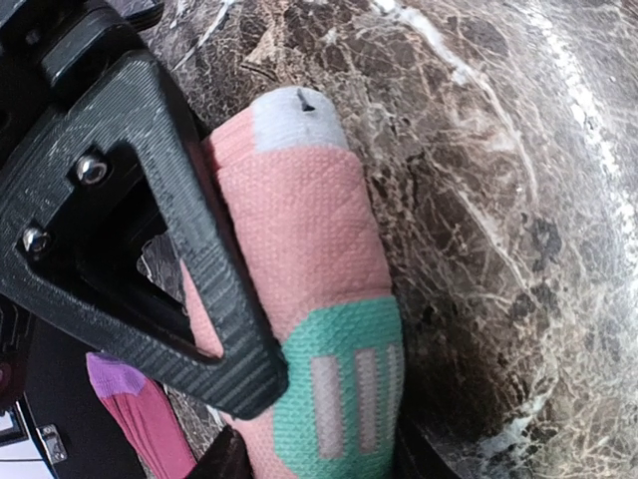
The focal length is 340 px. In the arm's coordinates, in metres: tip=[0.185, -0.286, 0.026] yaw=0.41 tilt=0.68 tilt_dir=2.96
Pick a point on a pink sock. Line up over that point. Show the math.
Pink sock: at (134, 399)
Spot straight below the gripper: (318, 422)
Gap right in the image ≈ -0.156 m
Gap up in the image ≈ -0.055 m (measured parallel to the ground, though from here the point appears above the landing spot)
Image right, in the arm's axes = (cos(yaw), sin(yaw)) = (cos(0.41), sin(0.41)) = (0.917, 0.399)
Image up, in the arm's axes = (-sin(yaw), cos(yaw)) = (-0.399, 0.917)
Move = gap right × image right + gap up × image up = -0.156 × (0.917, 0.399) + (-0.055) × (-0.399, 0.917) = (-0.121, -0.113) m
Goal = tip + move = (0.185, -0.286) + (-0.121, -0.113) = (0.064, -0.399) m
Length of the move = √((-0.121)² + (-0.113)²) = 0.166 m
Lined up already (within 0.02 m)? 0.166 ≥ 0.02, so no
